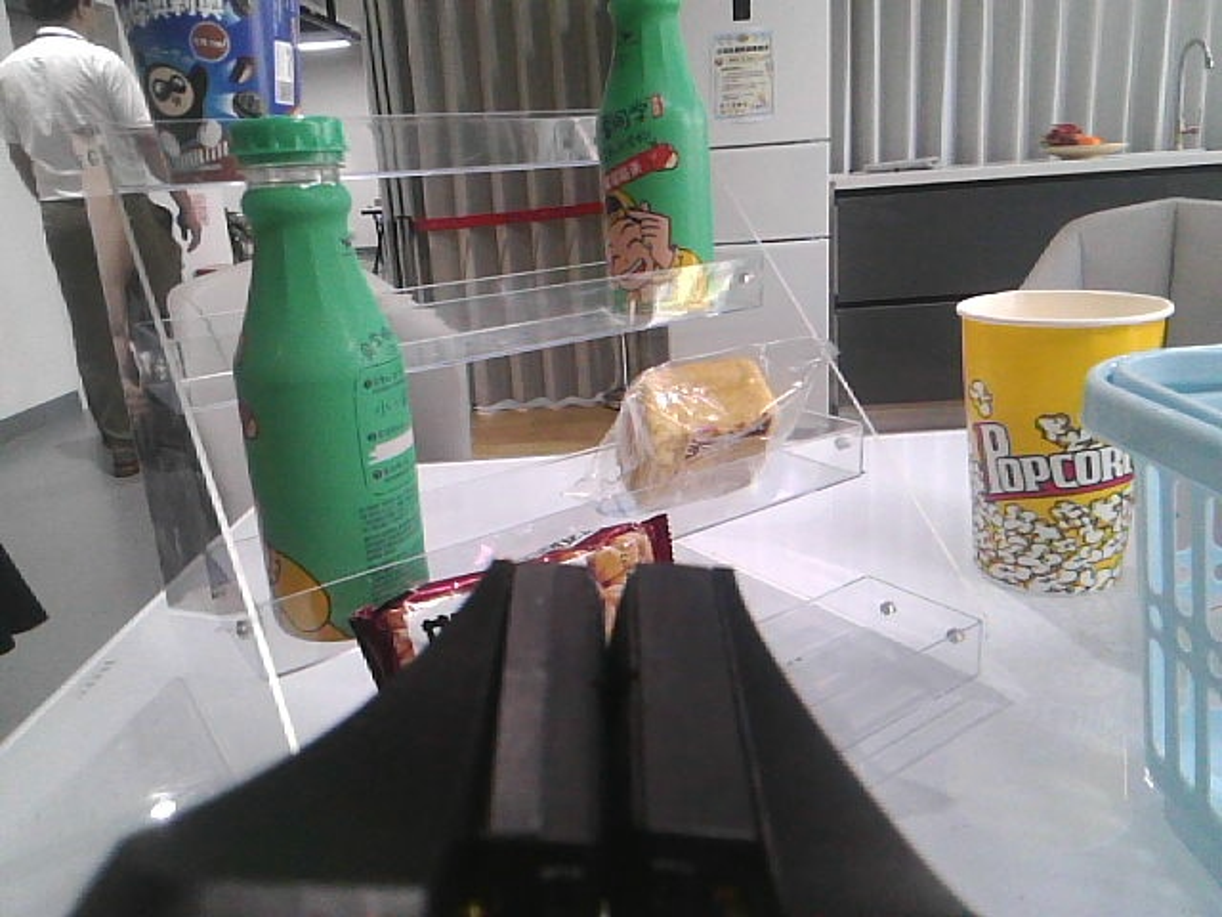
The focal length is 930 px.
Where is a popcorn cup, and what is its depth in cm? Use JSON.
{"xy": [1056, 440], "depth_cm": 54.9}
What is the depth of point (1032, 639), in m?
0.533
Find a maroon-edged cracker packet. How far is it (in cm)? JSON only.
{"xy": [411, 621], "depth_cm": 34.5}
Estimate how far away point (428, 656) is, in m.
0.090
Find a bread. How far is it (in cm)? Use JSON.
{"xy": [703, 425], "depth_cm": 45.8}
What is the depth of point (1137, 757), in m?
0.427
